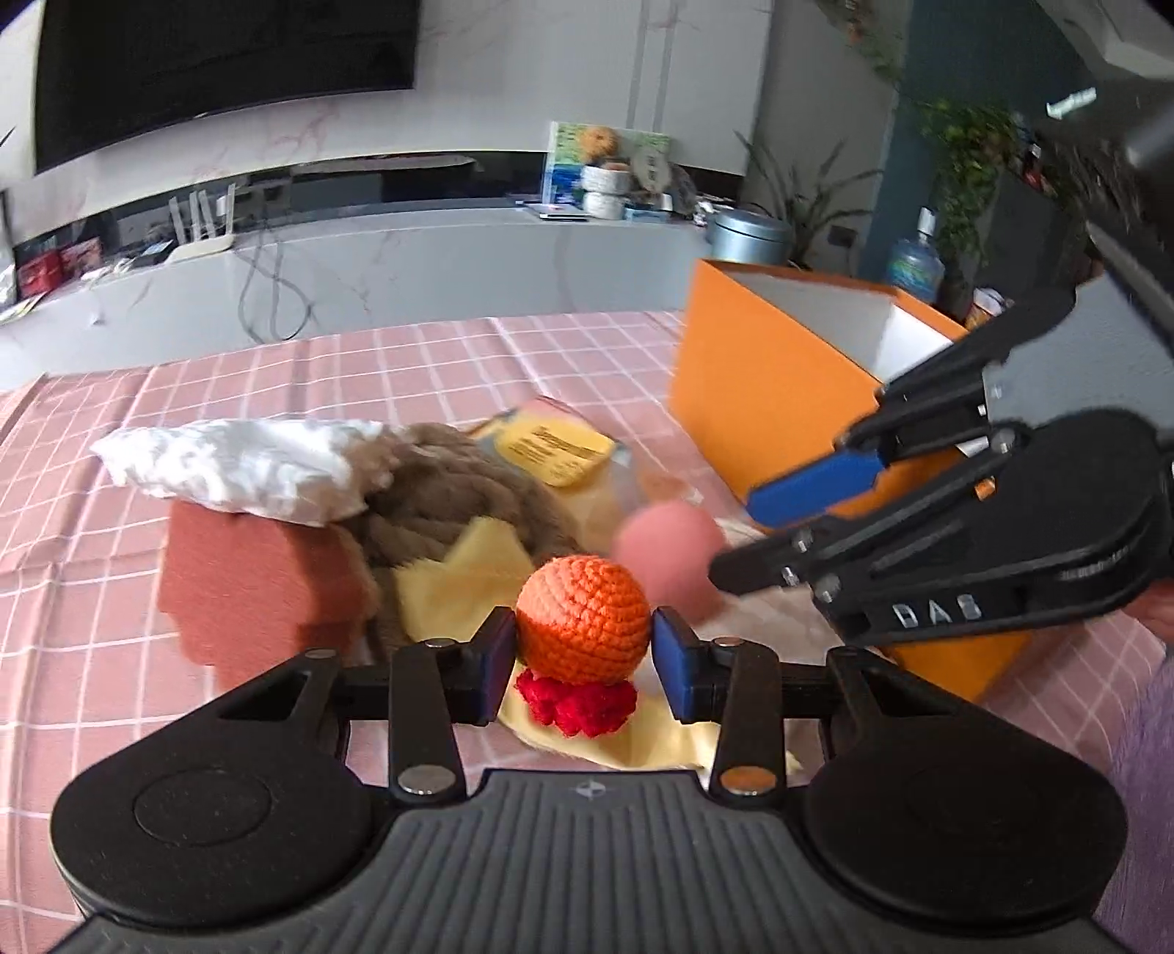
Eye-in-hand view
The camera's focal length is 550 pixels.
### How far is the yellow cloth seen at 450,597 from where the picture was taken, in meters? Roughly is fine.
~0.18 meters

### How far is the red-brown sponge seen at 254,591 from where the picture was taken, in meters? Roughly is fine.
~0.15 meters

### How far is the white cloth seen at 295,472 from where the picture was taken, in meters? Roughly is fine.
~0.15 meters

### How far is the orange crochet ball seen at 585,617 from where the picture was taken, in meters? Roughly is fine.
~0.13 meters

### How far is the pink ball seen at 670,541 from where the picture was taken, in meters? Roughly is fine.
~0.22 meters

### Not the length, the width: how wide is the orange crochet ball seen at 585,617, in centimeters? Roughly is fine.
~3 centimeters

